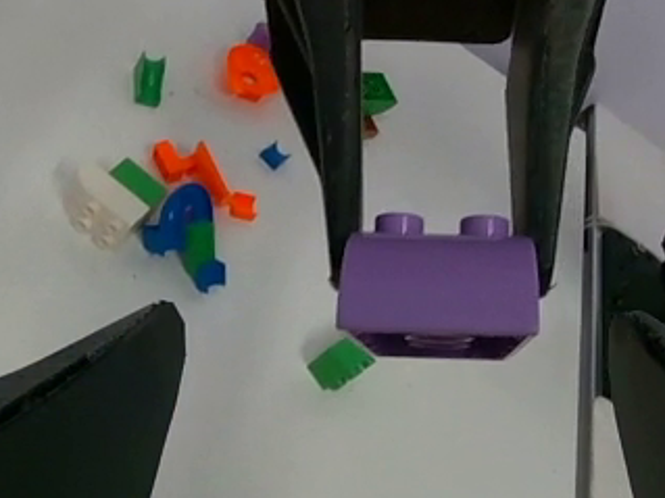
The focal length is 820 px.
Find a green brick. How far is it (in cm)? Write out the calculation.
Position in the image: (128, 171)
Edge pixels: (118, 164), (161, 200)
Size in the image = sqrt((161 - 118)^2 + (200 - 164)^2) = 56 px
Real size ≈ 3.3 cm
Distance from the camera = focal length * real size / size in the image = 820 * 3.3 / 56 = 48.3 cm
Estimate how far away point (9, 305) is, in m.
0.431
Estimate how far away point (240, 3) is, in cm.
67.4
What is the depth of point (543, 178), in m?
0.153
